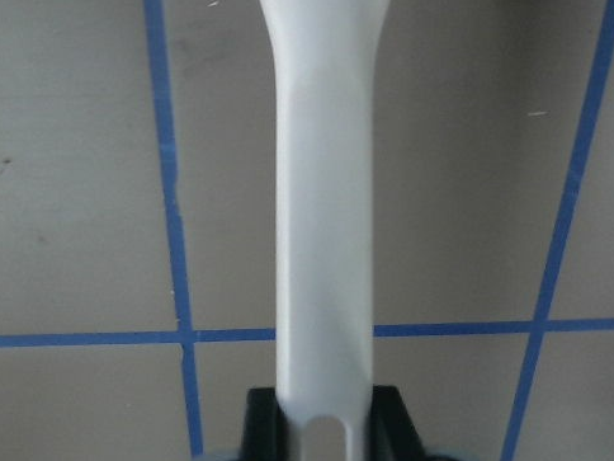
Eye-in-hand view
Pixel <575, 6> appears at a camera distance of 0.30 m.
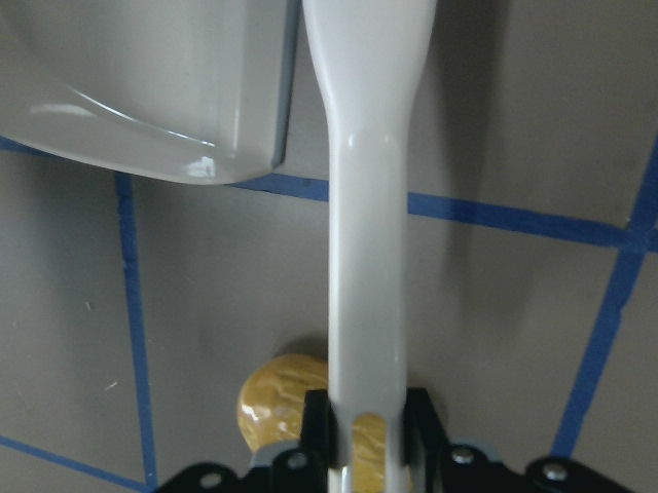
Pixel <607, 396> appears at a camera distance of 0.22 m.
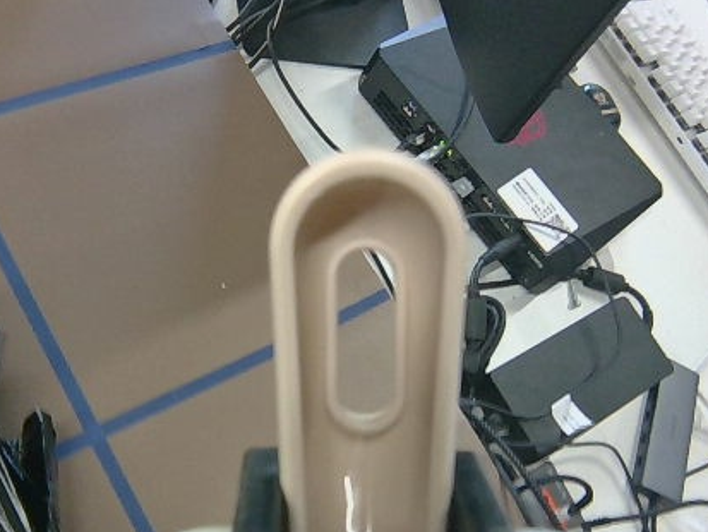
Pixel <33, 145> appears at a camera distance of 0.56 m.
